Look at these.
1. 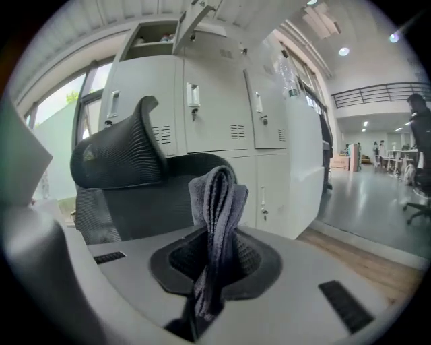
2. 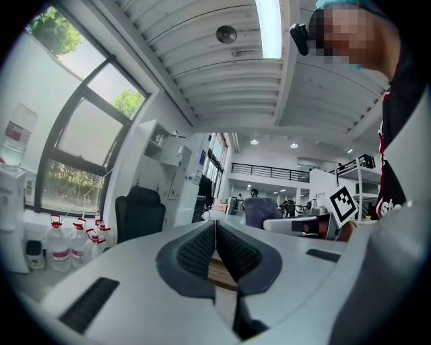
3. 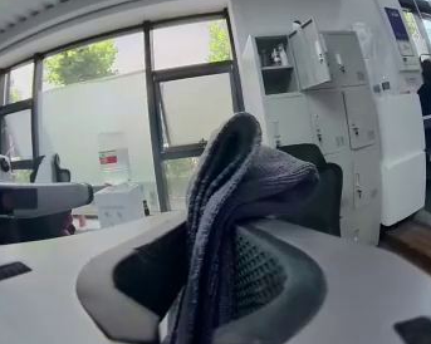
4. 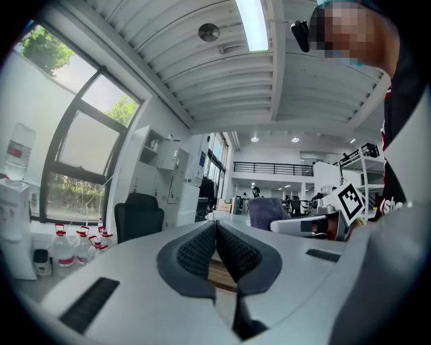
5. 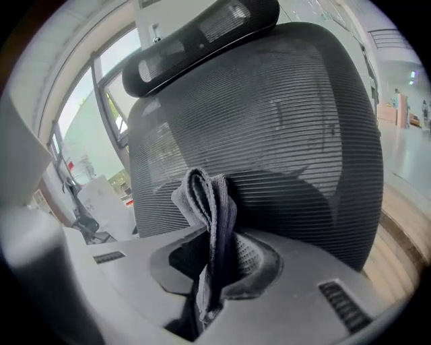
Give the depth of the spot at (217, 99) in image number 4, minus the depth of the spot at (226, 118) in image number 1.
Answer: 56.2 inches.
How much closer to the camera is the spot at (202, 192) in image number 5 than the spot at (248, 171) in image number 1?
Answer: 13.5 inches.
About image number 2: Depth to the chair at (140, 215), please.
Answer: Approx. 34.2 inches.
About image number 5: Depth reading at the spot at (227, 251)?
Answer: Approx. 3.4 inches.
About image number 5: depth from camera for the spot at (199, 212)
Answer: Approx. 3.8 inches.
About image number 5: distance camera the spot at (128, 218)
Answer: Approx. 35.1 inches.
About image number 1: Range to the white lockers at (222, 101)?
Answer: Approx. 14.6 inches.
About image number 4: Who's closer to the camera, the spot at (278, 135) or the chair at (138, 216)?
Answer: The chair at (138, 216).
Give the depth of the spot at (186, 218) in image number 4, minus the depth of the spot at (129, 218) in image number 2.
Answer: 39.9 inches.
